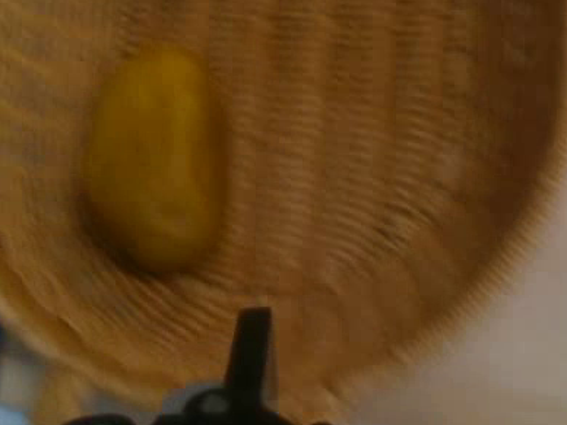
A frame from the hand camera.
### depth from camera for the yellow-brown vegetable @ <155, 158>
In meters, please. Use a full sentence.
Measured from the camera, the yellow-brown vegetable @ <155, 158> is 0.374 metres away.

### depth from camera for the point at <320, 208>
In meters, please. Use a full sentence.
Measured from the camera, the point at <320, 208> is 0.392 metres away.

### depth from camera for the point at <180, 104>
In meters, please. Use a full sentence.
Measured from the camera, the point at <180, 104> is 0.381 metres away.

